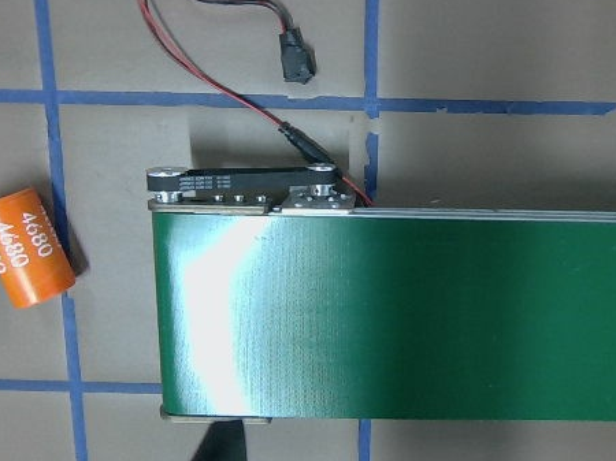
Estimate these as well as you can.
Query: How far must you still advance to be level with the orange cylinder at (15, 229) in meters?
Result: 0.294 m
Query: For alignment with the orange cylinder at (15, 229), would you move the gripper left or right?
Result: left
Query: Based on the wrist camera, what up or down move of the end effector aligns it with the orange cylinder at (15, 229) in meters?
Result: 0.006 m up
